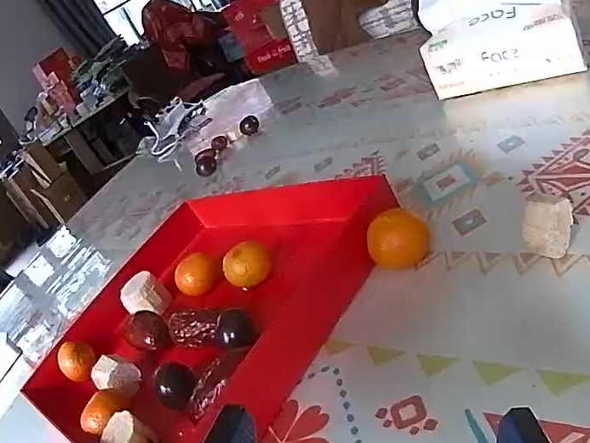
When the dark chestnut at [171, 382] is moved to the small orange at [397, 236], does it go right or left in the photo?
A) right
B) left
A
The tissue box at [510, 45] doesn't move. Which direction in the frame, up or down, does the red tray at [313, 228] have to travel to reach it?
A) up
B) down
A
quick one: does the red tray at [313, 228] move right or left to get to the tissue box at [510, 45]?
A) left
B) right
B
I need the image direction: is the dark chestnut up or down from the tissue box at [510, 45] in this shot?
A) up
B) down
B
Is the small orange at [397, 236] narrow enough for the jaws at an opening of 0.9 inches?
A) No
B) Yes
A
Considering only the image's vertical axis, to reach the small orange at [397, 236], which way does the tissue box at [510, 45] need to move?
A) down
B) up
A
